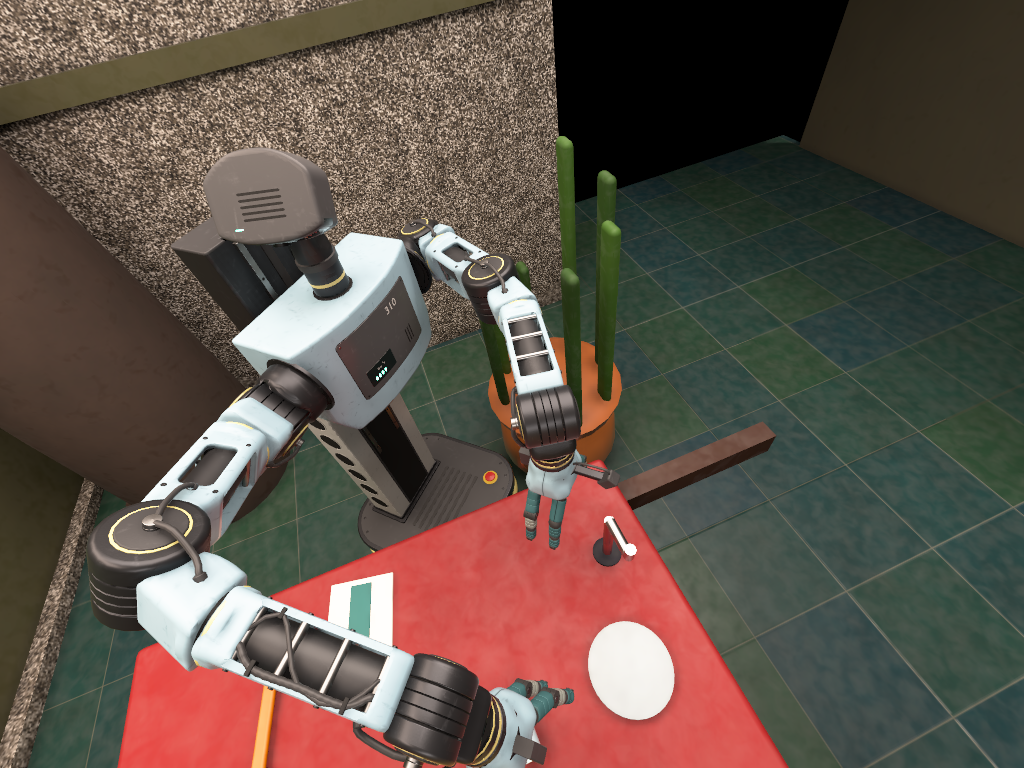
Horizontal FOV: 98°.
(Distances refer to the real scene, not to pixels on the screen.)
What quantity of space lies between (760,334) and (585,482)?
157.5 centimetres

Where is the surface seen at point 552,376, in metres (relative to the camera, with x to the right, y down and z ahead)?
(0.050, -0.009, 0.547)

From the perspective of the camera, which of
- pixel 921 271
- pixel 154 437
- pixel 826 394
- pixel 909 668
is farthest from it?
pixel 921 271

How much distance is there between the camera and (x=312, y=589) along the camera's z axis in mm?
778

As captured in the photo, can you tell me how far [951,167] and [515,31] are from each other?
2.398 meters

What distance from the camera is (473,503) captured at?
1.392 meters

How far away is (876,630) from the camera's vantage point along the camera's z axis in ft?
4.098

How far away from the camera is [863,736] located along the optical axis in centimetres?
111.4

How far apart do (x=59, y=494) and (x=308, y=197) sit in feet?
6.813

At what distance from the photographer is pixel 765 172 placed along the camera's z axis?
2.875m

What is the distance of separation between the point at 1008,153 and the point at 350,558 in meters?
3.375

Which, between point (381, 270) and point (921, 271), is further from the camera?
point (921, 271)

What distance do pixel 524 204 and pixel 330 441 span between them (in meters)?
1.299

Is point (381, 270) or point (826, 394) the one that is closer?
point (381, 270)

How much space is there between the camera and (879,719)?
1130 mm

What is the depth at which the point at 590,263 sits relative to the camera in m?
2.503

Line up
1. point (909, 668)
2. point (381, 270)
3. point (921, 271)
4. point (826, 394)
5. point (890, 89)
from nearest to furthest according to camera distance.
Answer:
point (381, 270), point (909, 668), point (826, 394), point (921, 271), point (890, 89)

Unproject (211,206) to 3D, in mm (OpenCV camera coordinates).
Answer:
(-400, -236, 592)

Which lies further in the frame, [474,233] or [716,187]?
[716,187]

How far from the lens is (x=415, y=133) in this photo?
5.065 feet

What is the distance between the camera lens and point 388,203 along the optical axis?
167.6 centimetres

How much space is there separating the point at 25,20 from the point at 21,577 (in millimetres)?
1693

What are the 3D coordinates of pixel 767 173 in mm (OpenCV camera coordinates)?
(1646, -1356, 2864)
